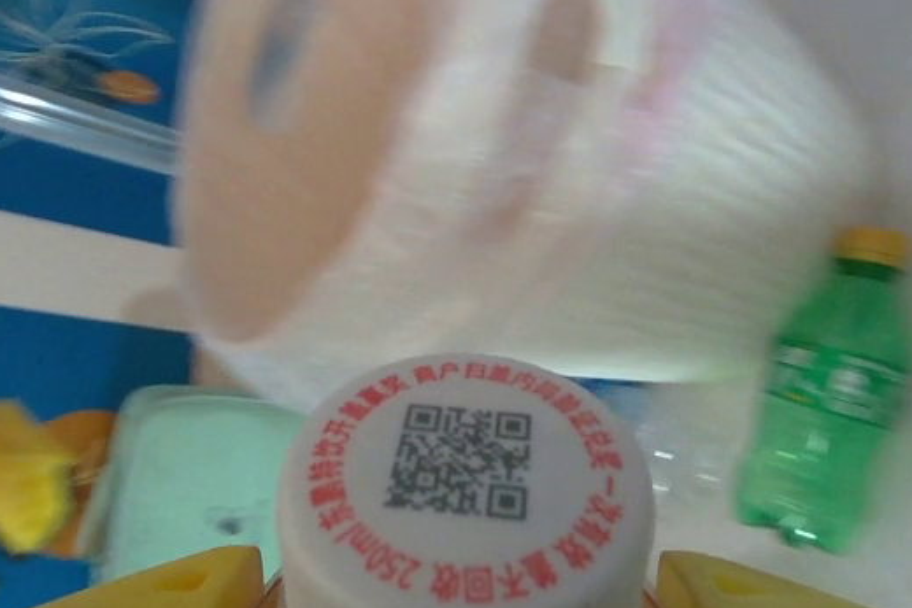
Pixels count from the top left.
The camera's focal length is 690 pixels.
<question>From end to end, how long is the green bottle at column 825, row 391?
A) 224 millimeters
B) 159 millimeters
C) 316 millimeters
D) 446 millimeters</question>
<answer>B)</answer>
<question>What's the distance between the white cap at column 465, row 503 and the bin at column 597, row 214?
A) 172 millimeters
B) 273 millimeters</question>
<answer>A)</answer>
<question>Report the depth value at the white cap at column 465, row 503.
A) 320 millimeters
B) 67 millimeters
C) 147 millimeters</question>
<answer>B)</answer>
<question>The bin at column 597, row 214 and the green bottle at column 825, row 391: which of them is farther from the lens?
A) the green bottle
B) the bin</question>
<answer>A)</answer>
